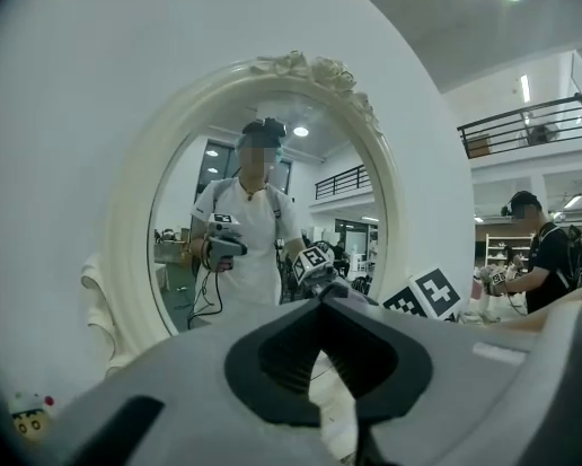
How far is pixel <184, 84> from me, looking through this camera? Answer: About 17.0 centimetres.
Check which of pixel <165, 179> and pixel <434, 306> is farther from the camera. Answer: Pixel <165, 179>.
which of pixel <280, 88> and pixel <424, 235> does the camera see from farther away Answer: Pixel <424, 235>.
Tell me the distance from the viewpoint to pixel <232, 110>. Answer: About 23.4 centimetres.
